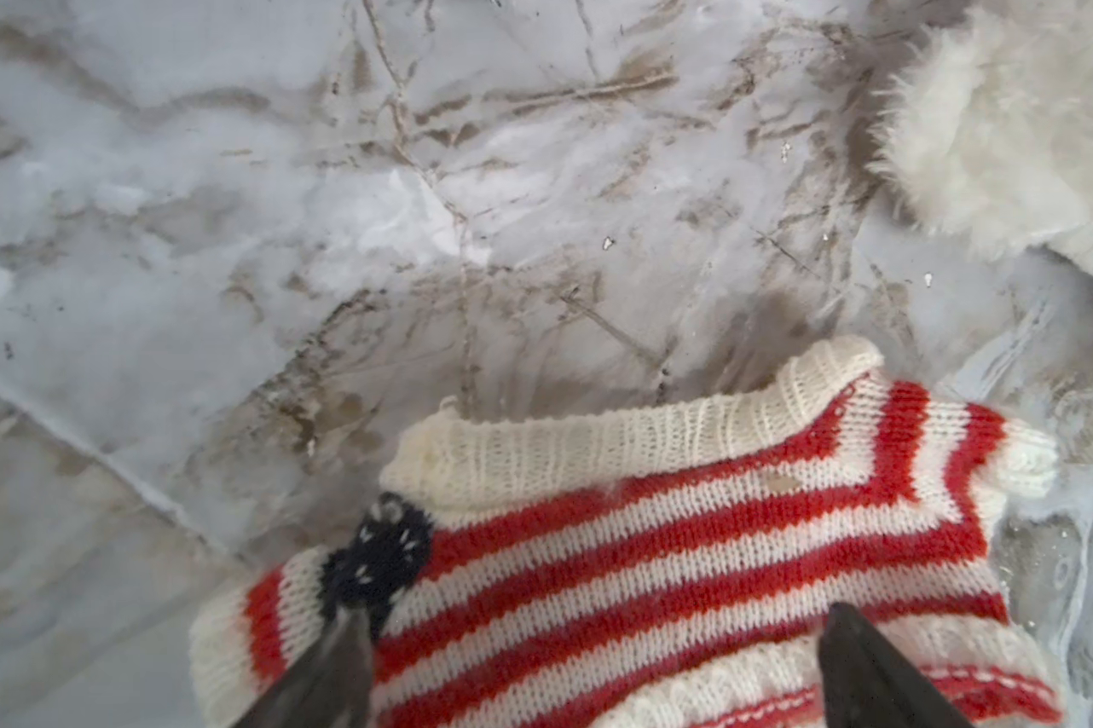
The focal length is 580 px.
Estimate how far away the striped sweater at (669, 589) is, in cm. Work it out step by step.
Physical size ≈ 18.1 cm
Edge pixels: (194, 671), (989, 534)
Size in pixels = √((989 - 194)² + (671 - 534)²) = 807 px
Distance from the camera = focal length × physical size / size in pixels = 580 × 18.1 / 807 = 13.0 cm
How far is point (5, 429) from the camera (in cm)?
13.2
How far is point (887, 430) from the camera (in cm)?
13.5
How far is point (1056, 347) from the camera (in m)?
0.187
